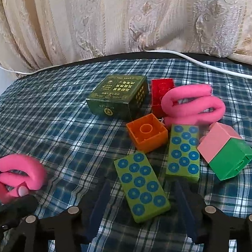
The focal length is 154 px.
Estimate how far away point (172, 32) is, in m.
0.270
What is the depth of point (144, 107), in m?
0.207
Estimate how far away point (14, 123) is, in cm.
25.2
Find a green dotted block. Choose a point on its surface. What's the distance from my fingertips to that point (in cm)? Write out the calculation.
Where the fingertips would meet: at (144, 182), depth ≈ 12.9 cm
Green dotted block: at (142, 189), depth ≈ 11.9 cm
Forward = object depth − fingertip depth = 11.9 − 12.9 = -1.0 cm
Right of the fingertips ≈ -0.2 cm
Down from the fingertips ≈ 0.3 cm
Total distance = √(forward² + right² + down²) = √((-1.0)² + (-0.2)² + 0.3²) = 1.1 cm
